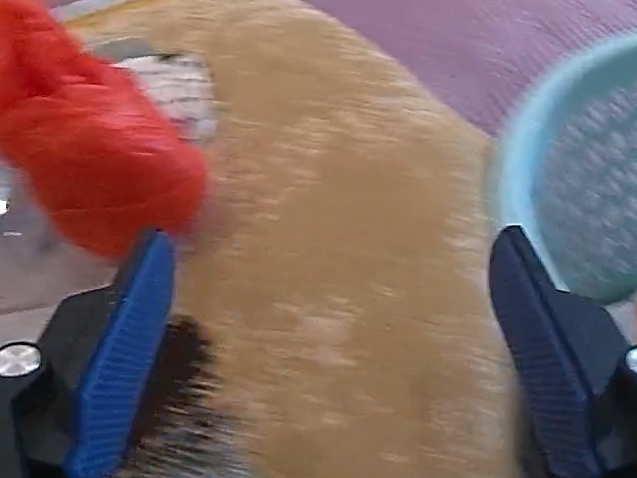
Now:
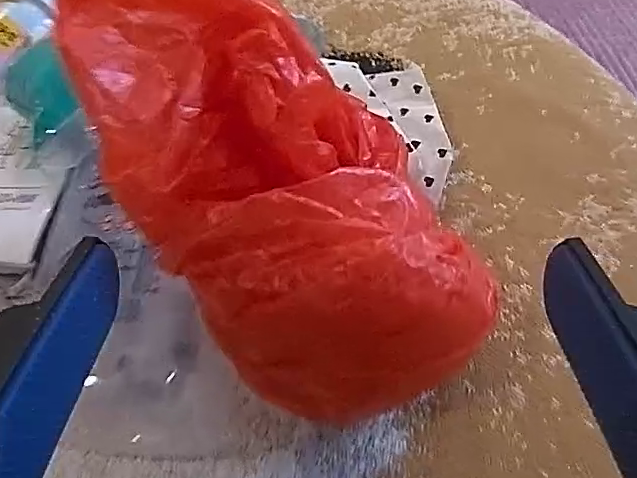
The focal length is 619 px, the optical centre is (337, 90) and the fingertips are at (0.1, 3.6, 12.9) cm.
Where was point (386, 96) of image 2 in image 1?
[175, 72]
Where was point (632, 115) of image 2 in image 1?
[363, 59]
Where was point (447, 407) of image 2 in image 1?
[197, 252]
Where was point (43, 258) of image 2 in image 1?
out of view
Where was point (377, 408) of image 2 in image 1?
[134, 240]
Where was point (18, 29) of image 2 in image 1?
out of view
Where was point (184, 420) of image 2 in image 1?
[47, 283]
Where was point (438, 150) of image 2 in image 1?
[207, 102]
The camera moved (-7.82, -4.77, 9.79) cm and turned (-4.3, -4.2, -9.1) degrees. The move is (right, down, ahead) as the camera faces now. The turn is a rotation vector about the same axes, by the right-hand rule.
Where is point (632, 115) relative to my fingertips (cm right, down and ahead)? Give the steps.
In image 1: (363, 59)
Lens distortion: too large to triangulate
Depth ≈ 22.9 cm
Right of the camera ≈ 11.9 cm
Down from the camera ≈ 1.0 cm
Offset = (right, down, depth) - fingertips = (11.9, 1.0, 22.9) - (0.1, 3.6, 12.9) = (11.8, -2.6, 10.0) cm
Would closing now pinch that exact spot? no
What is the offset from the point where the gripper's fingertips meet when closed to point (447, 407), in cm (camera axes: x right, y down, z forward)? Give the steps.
In image 1: (197, 252)
Lens distortion: too large to triangulate
Depth ≈ 15.2 cm
Right of the camera ≈ 3.0 cm
Down from the camera ≈ 8.7 cm
Offset = (right, down, depth) - fingertips = (3.0, 8.7, 15.2) - (0.1, 3.6, 12.9) = (2.9, 5.1, 2.3) cm
Would closing now pinch that exact spot? no
